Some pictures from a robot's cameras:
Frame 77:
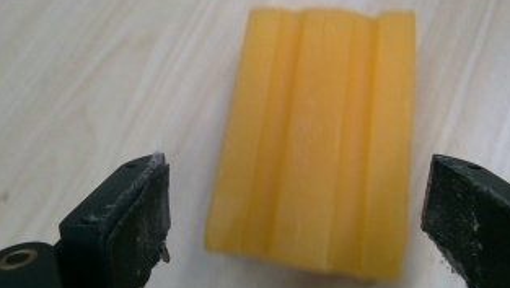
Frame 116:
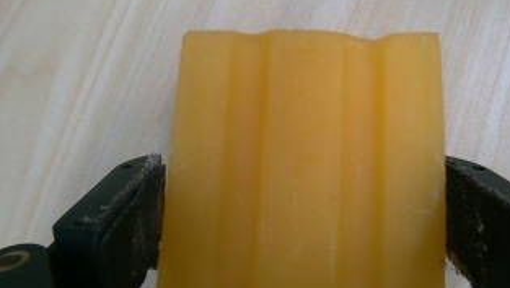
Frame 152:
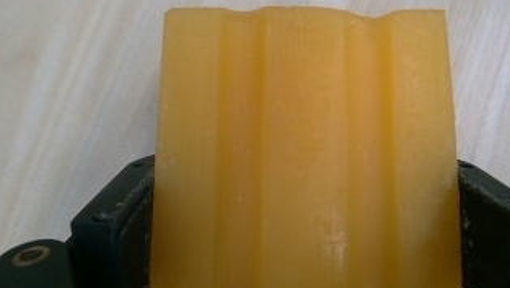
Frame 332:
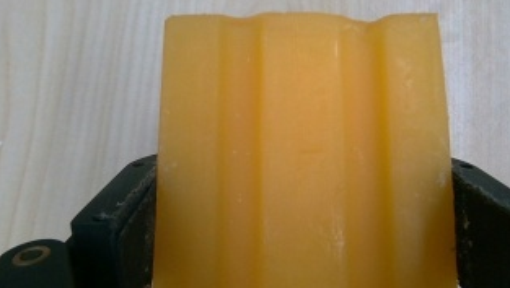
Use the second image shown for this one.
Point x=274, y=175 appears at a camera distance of 79 mm.
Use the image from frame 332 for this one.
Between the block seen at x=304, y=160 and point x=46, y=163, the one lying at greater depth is point x=46, y=163.
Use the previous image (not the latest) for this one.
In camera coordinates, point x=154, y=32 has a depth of 131 mm.
